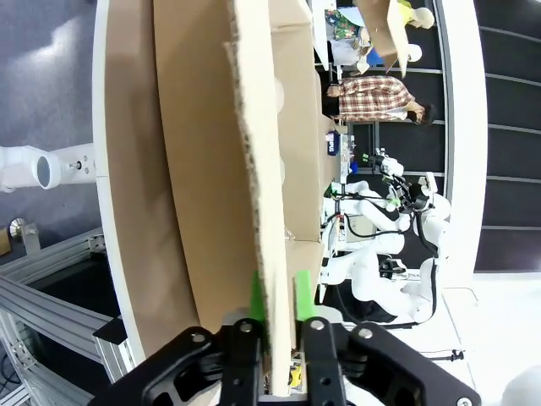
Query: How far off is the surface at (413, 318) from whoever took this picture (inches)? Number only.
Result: 46.4
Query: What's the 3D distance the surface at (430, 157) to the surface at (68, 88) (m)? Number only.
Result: 4.874
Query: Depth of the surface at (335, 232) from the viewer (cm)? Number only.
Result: 315.4
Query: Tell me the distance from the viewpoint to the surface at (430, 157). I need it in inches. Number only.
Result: 175.0
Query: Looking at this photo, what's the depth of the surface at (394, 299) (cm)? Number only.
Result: 121.4
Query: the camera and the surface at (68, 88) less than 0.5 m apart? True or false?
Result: False
